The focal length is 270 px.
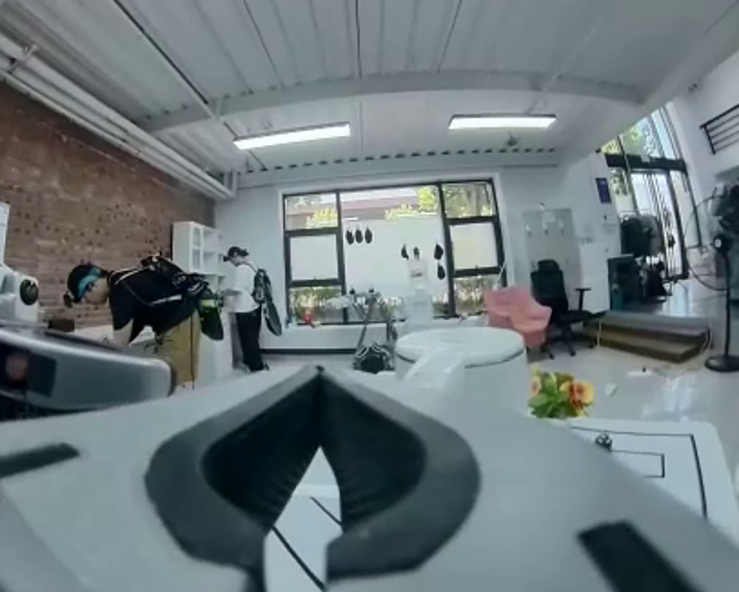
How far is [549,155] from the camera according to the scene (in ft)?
12.57

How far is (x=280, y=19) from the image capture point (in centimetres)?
117.8

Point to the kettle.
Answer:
(458, 347)

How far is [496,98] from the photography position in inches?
93.85

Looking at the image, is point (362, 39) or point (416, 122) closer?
point (362, 39)

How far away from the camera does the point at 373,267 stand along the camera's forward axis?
427.3 cm

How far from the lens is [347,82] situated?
1939 millimetres

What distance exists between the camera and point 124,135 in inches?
61.75

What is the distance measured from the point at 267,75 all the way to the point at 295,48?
39.9 centimetres

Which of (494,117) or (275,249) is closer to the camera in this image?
(494,117)

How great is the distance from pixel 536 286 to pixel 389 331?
2029 millimetres

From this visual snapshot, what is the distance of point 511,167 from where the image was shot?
3.90 metres

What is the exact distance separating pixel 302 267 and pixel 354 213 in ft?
3.98

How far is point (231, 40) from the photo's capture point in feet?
4.14

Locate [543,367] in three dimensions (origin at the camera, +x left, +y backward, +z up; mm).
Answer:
(-1848, -2791, -809)

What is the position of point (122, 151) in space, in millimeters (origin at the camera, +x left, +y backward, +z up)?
(2485, -1834, 1365)

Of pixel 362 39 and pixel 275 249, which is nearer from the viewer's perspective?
pixel 362 39

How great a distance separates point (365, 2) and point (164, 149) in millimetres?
2315
